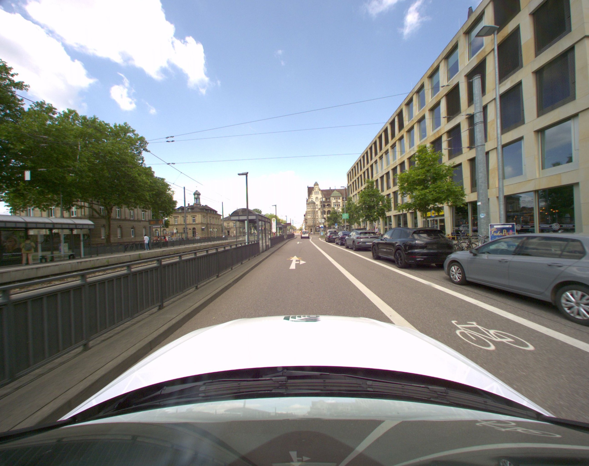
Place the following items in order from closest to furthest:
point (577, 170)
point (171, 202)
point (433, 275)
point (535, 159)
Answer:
point (433, 275), point (577, 170), point (535, 159), point (171, 202)

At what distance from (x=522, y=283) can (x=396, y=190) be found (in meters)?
12.9

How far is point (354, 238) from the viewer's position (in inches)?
670

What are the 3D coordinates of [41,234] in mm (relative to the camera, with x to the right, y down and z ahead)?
(-17582, 159, 15034)

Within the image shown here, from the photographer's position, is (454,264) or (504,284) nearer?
(504,284)

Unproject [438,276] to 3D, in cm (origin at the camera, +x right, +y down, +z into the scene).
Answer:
(452, 144, 715)

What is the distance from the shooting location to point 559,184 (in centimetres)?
1287

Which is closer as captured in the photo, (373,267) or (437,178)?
(373,267)

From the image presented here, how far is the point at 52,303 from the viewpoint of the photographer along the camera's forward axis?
2.36 meters

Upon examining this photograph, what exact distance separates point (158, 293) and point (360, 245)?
1418cm

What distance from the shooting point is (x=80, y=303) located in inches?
104

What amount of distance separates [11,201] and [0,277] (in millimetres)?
27322

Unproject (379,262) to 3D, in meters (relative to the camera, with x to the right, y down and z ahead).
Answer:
(3.93, 1.46, 10.68)

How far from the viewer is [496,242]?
17.0 feet

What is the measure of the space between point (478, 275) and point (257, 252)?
415 inches

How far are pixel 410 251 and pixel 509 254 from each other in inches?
148

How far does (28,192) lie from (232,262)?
98.5ft

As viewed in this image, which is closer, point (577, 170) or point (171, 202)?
point (577, 170)

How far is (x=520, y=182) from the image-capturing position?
15.1 m

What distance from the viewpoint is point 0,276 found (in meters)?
9.80

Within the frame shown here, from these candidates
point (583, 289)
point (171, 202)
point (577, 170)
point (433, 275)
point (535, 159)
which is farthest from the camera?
point (171, 202)

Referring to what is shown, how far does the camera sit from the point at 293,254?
1448 centimetres

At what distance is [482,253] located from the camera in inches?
214
